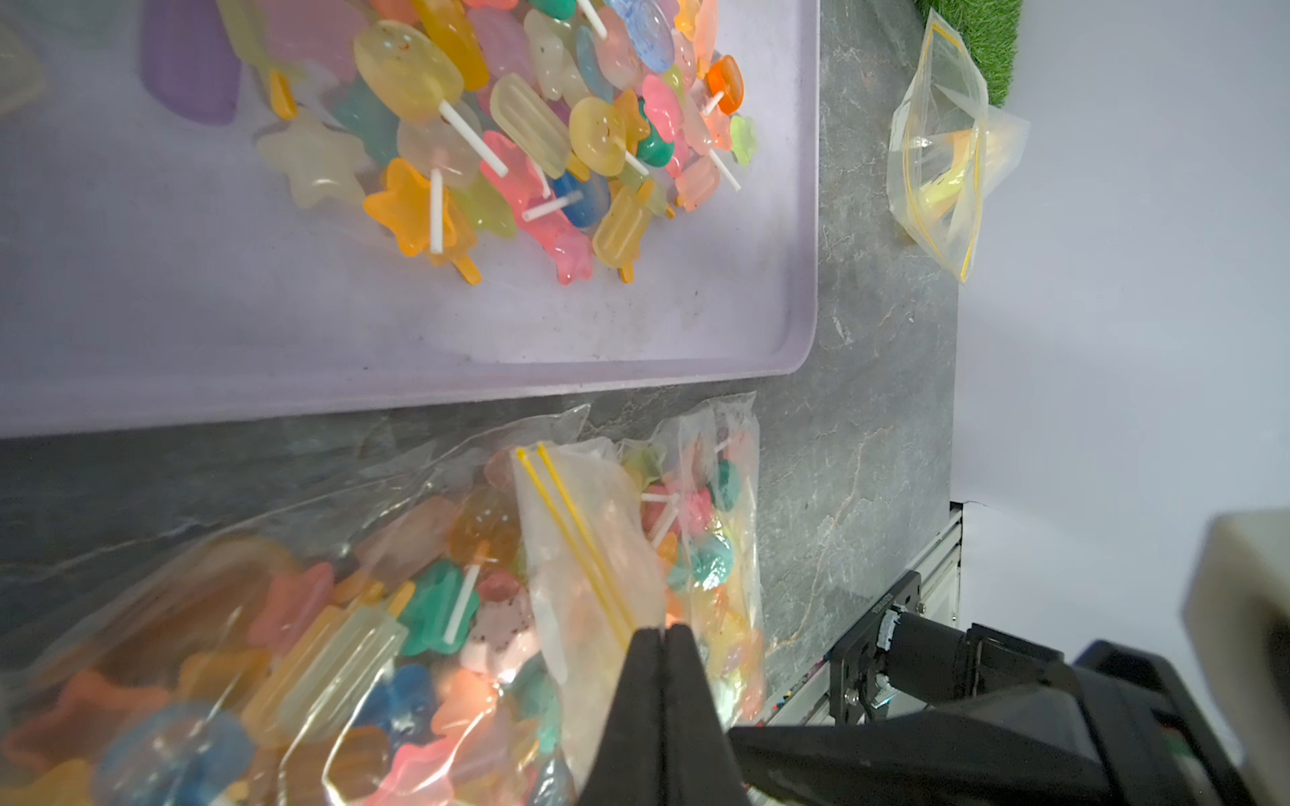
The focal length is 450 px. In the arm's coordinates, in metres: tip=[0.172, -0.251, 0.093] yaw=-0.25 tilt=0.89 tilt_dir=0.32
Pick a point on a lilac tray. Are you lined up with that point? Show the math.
Lilac tray: at (195, 303)
Where the gripper would land if lowered vertically: (505, 571)
Gap right in the picture ≈ -0.063 m
Gap up in the picture ≈ 0.071 m
Picture right, in the arm's axes = (cos(yaw), sin(yaw)) = (cos(-0.25), sin(-0.25)) = (0.969, -0.247)
Picture up, in the arm's axes = (-sin(yaw), cos(yaw)) = (0.247, 0.969)
Move = gap right × picture right + gap up × picture up = -0.063 × (0.969, -0.247) + 0.071 × (0.247, 0.969) = (-0.044, 0.084) m
New position = tip + move = (0.172, -0.251) + (-0.044, 0.084) = (0.128, -0.167) m
Length of the move = √((-0.044)² + 0.084²) = 0.095 m
Lined up (within 0.02 m)? 0.095 ≥ 0.02, so no
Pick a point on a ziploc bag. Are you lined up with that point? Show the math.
Ziploc bag: at (956, 149)
Where the gripper would land if lowered vertically: (505, 571)
Gap right in the picture ≈ 0.354 m
Gap up in the picture ≈ 0.219 m
Picture right, in the arm's axes = (cos(yaw), sin(yaw)) = (cos(-0.25), sin(-0.25)) = (0.969, -0.247)
Picture up, in the arm's axes = (-sin(yaw), cos(yaw)) = (0.247, 0.969)
Move = gap right × picture right + gap up × picture up = 0.354 × (0.969, -0.247) + 0.219 × (0.247, 0.969) = (0.397, 0.125) m
New position = tip + move = (0.172, -0.251) + (0.397, 0.125) = (0.569, -0.126) m
Length of the move = √(0.397² + 0.125²) = 0.416 m
Lined up (within 0.02 m)? 0.416 ≥ 0.02, so no
